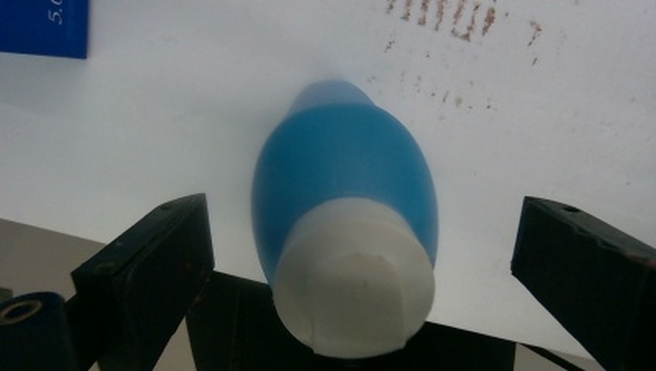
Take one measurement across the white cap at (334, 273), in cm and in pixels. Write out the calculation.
Actual size ≈ 3.0 cm
Opposite edges: (282, 256), (431, 305)
Size in pixels = sqrt((431 - 282)^2 + (305 - 256)^2) = 157 px
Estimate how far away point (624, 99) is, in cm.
24.0
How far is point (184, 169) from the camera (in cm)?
25.3
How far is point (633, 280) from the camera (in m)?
0.062
